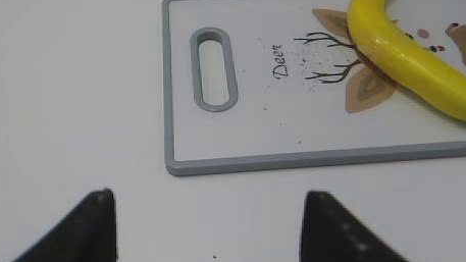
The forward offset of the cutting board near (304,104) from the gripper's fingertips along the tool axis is 315 millimetres.
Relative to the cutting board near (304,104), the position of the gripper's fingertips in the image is lower.
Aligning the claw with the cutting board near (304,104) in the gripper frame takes 89 millimetres right and 92 millimetres down.
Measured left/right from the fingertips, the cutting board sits 89 millimetres right.
